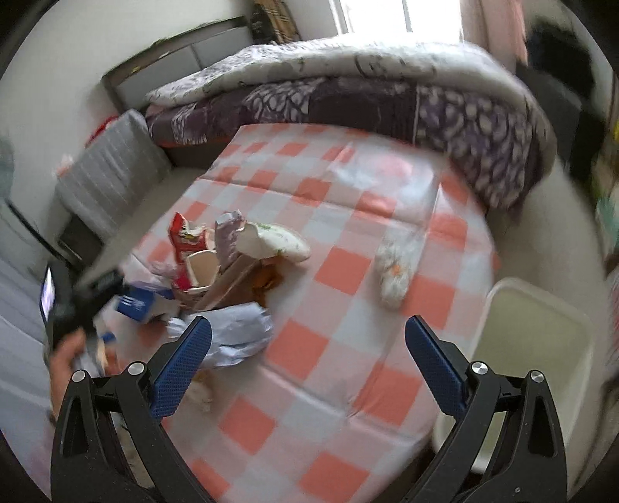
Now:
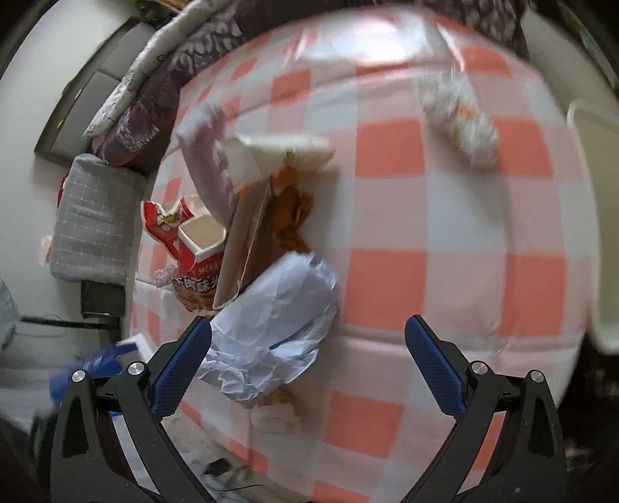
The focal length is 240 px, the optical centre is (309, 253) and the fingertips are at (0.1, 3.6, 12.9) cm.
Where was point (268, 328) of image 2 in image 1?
[222, 333]
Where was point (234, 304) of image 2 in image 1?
[210, 311]
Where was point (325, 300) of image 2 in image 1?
[260, 336]
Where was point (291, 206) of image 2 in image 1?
[268, 276]
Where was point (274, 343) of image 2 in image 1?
[221, 343]
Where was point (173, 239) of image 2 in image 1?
[183, 250]
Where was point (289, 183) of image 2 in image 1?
[273, 263]
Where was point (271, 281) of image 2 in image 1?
[236, 310]
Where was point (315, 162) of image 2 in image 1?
[294, 259]
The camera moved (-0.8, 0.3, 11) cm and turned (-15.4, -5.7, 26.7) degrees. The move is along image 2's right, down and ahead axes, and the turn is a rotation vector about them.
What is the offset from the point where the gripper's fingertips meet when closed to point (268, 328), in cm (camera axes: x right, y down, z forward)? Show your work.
In image 1: (222, 333)
Lens distortion: too large to triangulate
Depth by eye: about 13.8 cm
Right of the camera: about -2.5 cm
Down from the camera: about 4.5 cm
From the fingertips = (right, down, depth) - fingertips = (-2.5, 4.5, 13.8) - (0.1, 3.6, 12.9) = (-2.6, 0.9, 0.9) cm
Between the fingers? maybe
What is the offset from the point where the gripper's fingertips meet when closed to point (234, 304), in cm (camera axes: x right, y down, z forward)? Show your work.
In image 1: (210, 311)
Lens distortion: too large to triangulate
Depth by eye: about 14.7 cm
Right of the camera: about -4.9 cm
Down from the camera: about 3.3 cm
From the fingertips = (right, down, depth) - fingertips = (-4.9, 3.3, 14.7) - (0.1, 3.6, 12.9) = (-5.0, -0.3, 1.8) cm
Between the fingers? no
